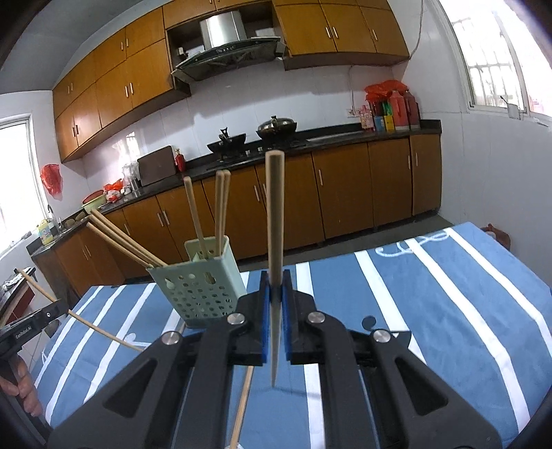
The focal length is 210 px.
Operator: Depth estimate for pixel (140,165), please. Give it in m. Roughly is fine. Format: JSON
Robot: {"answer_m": 1.7}
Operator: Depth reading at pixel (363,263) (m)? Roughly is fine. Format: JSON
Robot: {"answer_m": 0.4}
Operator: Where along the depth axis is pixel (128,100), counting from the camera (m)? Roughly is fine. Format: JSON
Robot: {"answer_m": 1.2}
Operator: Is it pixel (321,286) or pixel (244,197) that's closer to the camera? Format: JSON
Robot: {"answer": "pixel (321,286)"}
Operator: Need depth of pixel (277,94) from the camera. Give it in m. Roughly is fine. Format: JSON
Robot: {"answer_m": 1.6}
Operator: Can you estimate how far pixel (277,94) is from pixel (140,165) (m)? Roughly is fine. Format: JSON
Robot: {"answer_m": 1.5}
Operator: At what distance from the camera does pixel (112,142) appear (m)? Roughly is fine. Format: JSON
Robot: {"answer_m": 1.6}
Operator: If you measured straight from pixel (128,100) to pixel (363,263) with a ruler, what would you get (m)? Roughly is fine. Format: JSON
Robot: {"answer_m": 1.9}
